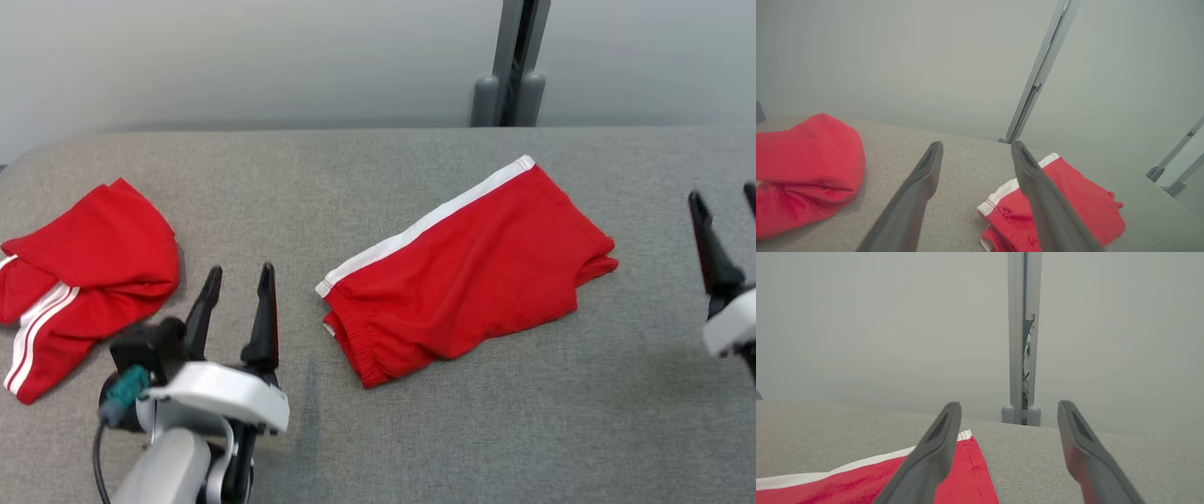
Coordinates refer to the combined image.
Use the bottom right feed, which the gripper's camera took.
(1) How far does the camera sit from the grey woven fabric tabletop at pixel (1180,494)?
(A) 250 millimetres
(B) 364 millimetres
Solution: A
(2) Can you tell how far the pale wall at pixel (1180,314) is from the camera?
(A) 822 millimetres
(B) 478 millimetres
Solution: B
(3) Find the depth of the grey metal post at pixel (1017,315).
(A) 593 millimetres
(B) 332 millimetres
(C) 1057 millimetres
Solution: A
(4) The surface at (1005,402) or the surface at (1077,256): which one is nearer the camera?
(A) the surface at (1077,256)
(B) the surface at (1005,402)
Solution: A
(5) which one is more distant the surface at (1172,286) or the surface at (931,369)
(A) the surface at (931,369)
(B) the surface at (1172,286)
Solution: A
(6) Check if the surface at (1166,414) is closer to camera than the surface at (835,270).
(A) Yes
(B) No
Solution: A
